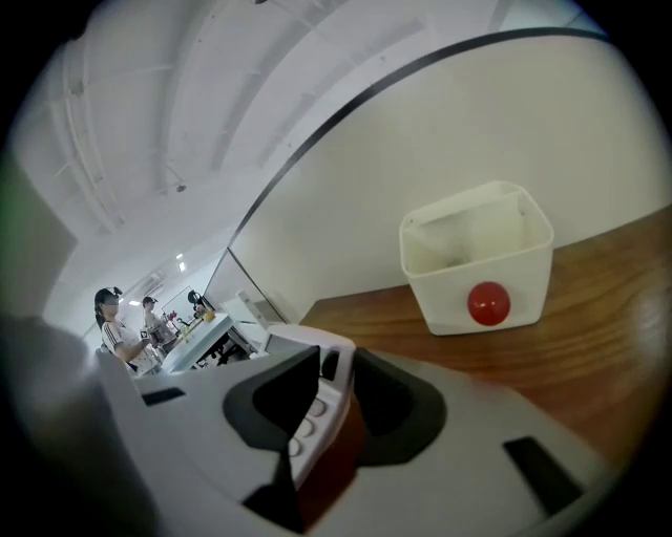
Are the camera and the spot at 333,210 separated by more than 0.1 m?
Yes.
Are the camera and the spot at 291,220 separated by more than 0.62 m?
No.
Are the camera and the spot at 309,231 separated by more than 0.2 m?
Yes.
